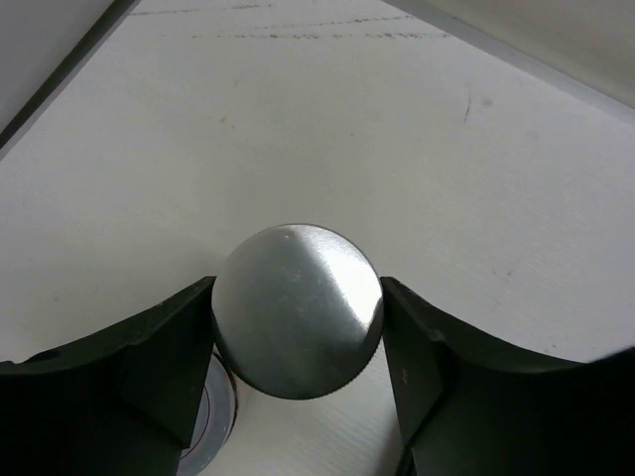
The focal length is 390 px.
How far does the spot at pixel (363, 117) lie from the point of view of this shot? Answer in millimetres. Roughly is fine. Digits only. 312
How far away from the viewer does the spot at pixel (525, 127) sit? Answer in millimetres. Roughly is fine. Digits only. 316
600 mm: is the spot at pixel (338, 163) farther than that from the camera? No.
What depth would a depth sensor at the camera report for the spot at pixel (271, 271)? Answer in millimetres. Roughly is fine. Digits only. 126
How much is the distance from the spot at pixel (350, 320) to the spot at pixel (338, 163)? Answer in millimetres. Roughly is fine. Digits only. 200
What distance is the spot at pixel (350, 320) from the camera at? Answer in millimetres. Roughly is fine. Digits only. 122
